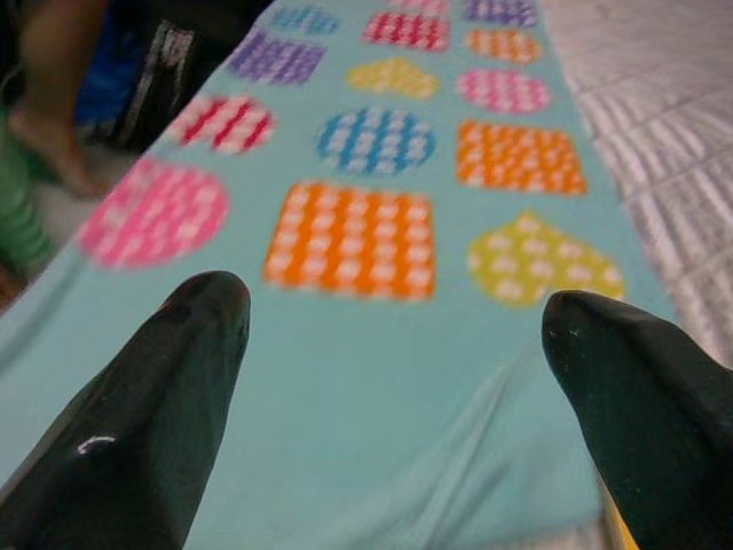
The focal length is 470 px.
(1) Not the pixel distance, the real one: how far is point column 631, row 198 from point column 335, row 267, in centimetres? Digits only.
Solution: 32.3
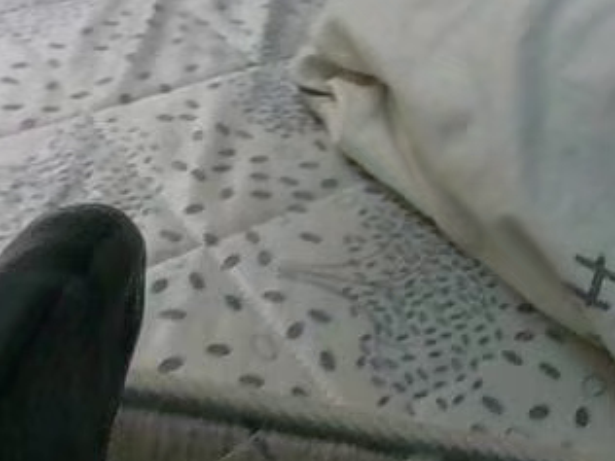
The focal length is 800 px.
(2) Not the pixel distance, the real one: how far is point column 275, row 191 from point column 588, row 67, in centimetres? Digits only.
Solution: 14.7
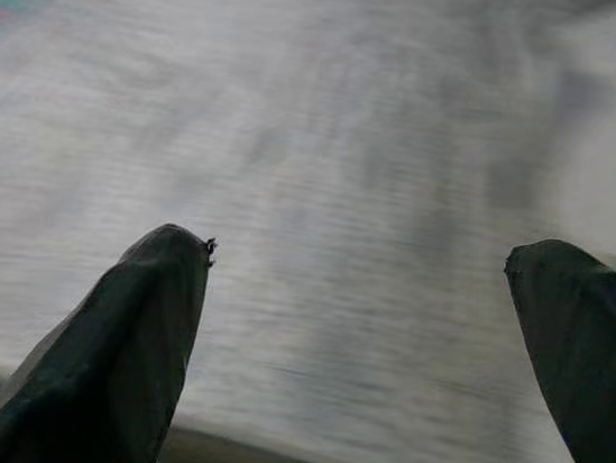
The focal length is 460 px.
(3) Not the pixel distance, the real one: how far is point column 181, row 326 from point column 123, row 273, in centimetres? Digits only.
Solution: 1.8
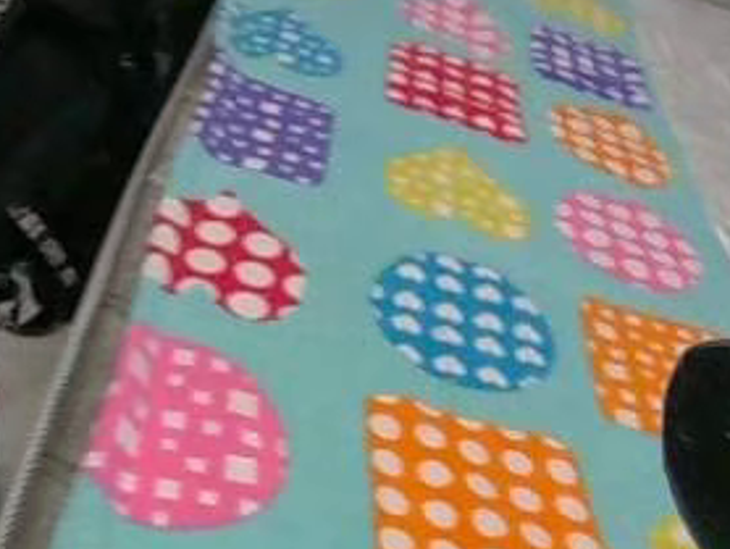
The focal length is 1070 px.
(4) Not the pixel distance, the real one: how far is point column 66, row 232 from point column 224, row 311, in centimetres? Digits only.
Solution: 55.4
